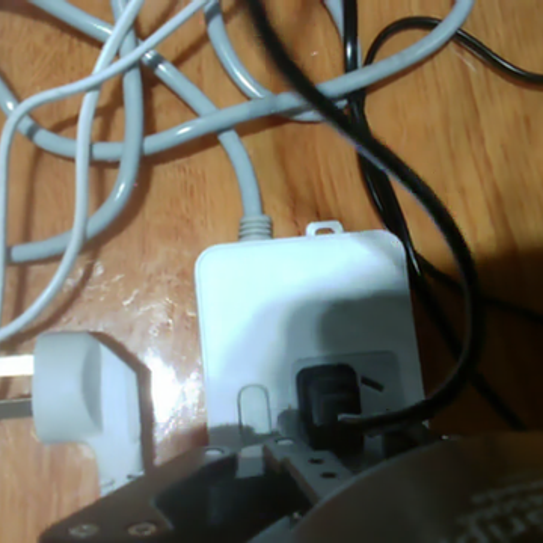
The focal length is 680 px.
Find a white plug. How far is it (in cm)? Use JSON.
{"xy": [82, 406], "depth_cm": 21.3}
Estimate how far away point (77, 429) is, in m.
0.22
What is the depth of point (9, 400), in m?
0.22
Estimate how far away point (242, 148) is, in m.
0.25
